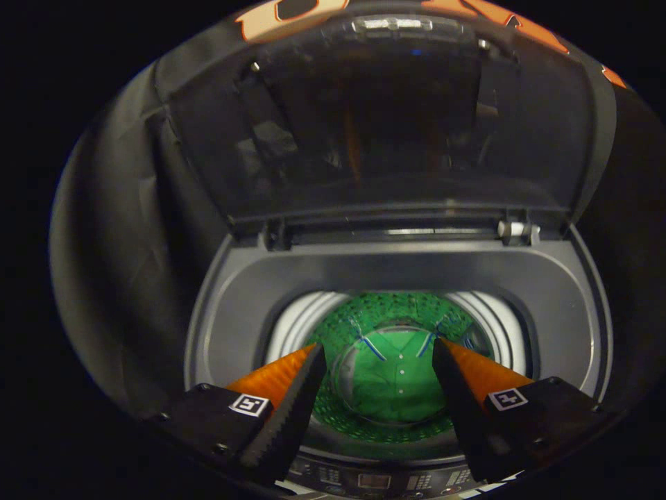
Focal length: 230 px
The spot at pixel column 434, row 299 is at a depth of 0.192 metres.
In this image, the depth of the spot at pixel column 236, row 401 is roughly 0.067 metres.
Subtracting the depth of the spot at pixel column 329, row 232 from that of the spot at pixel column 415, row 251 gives -0.034 metres.
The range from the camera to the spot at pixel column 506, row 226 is 0.140 metres.
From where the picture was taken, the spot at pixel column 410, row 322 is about 0.196 metres away.
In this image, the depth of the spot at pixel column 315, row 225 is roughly 0.196 metres.
